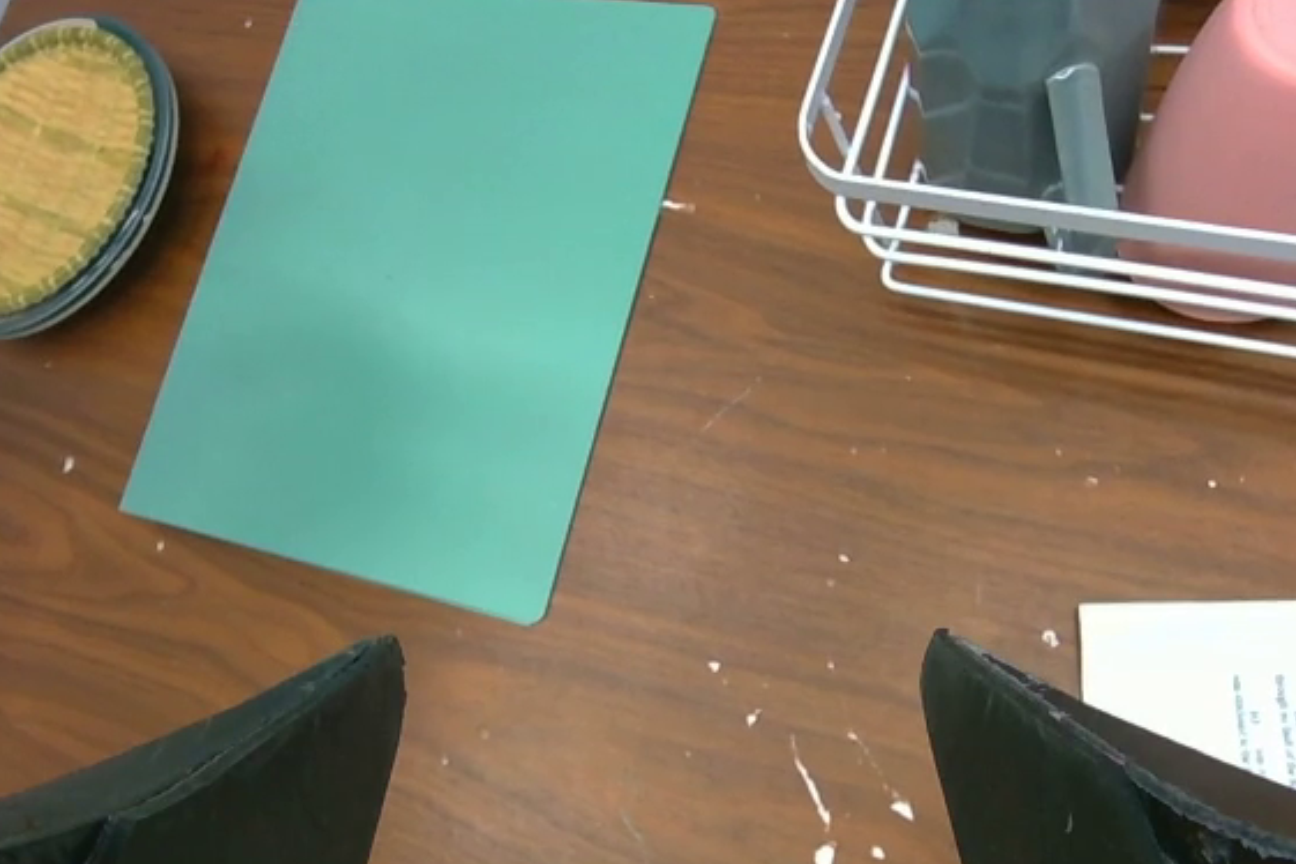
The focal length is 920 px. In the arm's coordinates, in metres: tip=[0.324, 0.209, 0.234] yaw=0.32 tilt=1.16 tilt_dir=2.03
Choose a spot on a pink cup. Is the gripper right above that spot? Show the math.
Pink cup: at (1274, 109)
Going straight down, the gripper lands at: (842, 713)
Offset right in the picture ≈ 0.137 m
Offset up in the picture ≈ 0.149 m
Picture right, in the arm's axes = (cos(yaw), sin(yaw)) = (cos(0.32), sin(0.32)) = (0.949, 0.315)
Picture up, in the arm's axes = (-sin(yaw), cos(yaw)) = (-0.315, 0.949)
Move = offset right × picture right + offset up × picture up = 0.137 × (0.949, 0.315) + 0.149 × (-0.315, 0.949) = (0.083, 0.185) m
Goal = tip + move = (0.324, 0.209) + (0.083, 0.185) = (0.407, 0.394) m
Length of the move = √(0.083² + 0.185²) = 0.203 m
Lined up (within 0.02 m)? 0.203 ≥ 0.02, so no
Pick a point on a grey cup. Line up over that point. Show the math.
Grey cup: at (1031, 63)
Going straight down, the gripper lands at: (842, 713)
Offset right in the picture ≈ 0.079 m
Offset up in the picture ≈ 0.185 m
Picture right, in the arm's axes = (cos(yaw), sin(yaw)) = (cos(0.32), sin(0.32)) = (0.949, 0.315)
Picture up, in the arm's axes = (-sin(yaw), cos(yaw)) = (-0.315, 0.949)
Move = offset right × picture right + offset up × picture up = 0.079 × (0.949, 0.315) + 0.185 × (-0.315, 0.949) = (0.017, 0.200) m
Goal = tip + move = (0.324, 0.209) + (0.017, 0.200) = (0.341, 0.409) m
Length of the move = √(0.017² + 0.200²) = 0.201 m
Lined up before the move (within 0.02 m)? 0.201 ≥ 0.02, so no
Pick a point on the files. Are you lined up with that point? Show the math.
Files: at (430, 306)
Going straight down, the gripper lands at: (842, 713)
Offset right in the picture ≈ -0.189 m
Offset up in the picture ≈ 0.197 m
Picture right, in the arm's axes = (cos(yaw), sin(yaw)) = (cos(0.32), sin(0.32)) = (0.949, 0.315)
Picture up, in the arm's axes = (-sin(yaw), cos(yaw)) = (-0.315, 0.949)
Move = offset right × picture right + offset up × picture up = -0.189 × (0.949, 0.315) + 0.197 × (-0.315, 0.949) = (-0.241, 0.127) m
Goal = tip + move = (0.324, 0.209) + (-0.241, 0.127) = (0.083, 0.336) m
Length of the move = √((-0.241)² + 0.127²) = 0.272 m
Lined up (within 0.02 m)? 0.272 ≥ 0.02, so no
